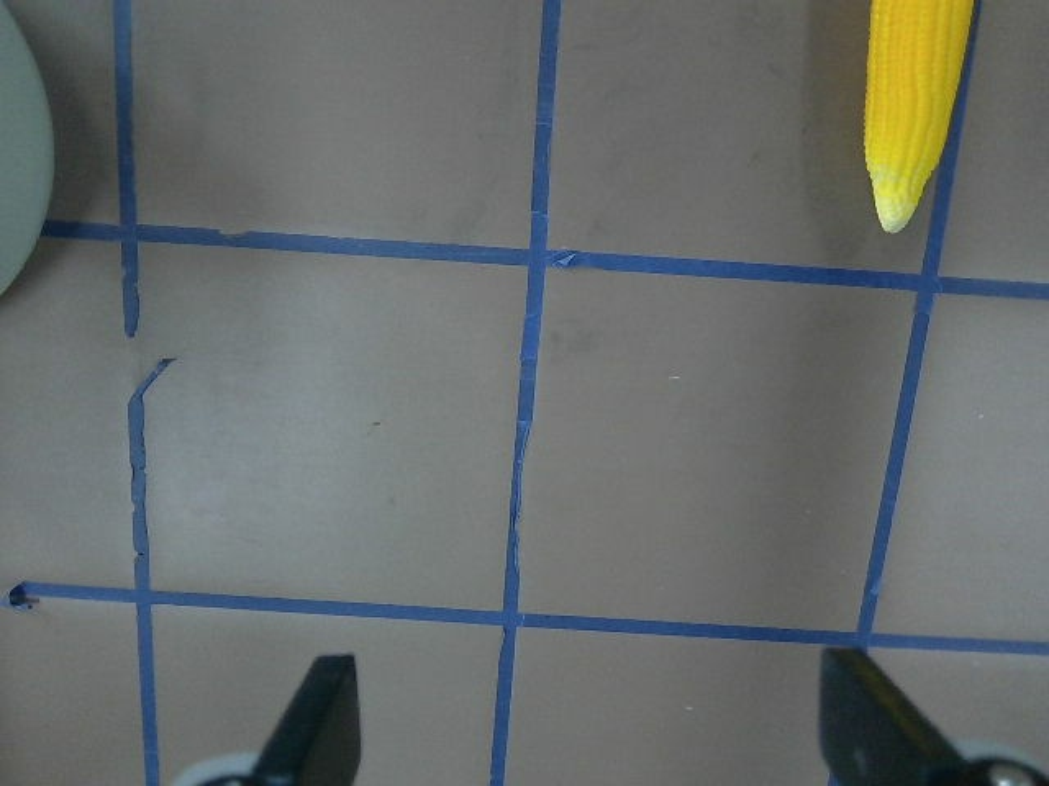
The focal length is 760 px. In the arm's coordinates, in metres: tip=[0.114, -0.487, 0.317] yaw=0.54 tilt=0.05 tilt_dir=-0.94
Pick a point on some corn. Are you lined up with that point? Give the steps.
Corn: pixel (913, 100)
Spot straight below the gripper: (548, 412)
Offset right in the picture ≈ 0.190 m
Offset up in the picture ≈ 0.167 m
Picture right, in the arm's axes = (cos(yaw), sin(yaw)) = (cos(0.54), sin(0.54)) = (0.858, 0.514)
Picture up, in the arm's axes = (-sin(yaw), cos(yaw)) = (-0.514, 0.858)
Move = offset right * picture right + offset up * picture up = 0.190 * (0.858, 0.514) + 0.167 * (-0.514, 0.858) = (0.077, 0.241) m
Goal = tip + move = (0.114, -0.487) + (0.077, 0.241) = (0.191, -0.246) m
Length of the move = sqrt(0.077^2 + 0.241^2) = 0.253 m
Lined up (within 0.02 m)? 0.253 >= 0.02, so no
